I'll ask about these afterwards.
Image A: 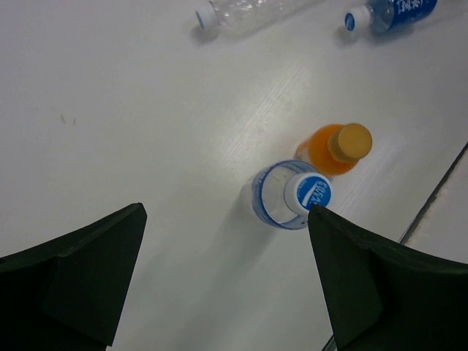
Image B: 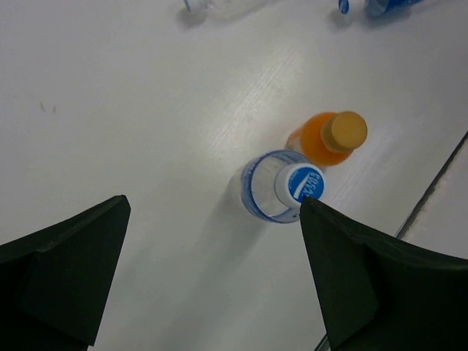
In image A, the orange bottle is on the right.
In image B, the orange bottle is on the right.
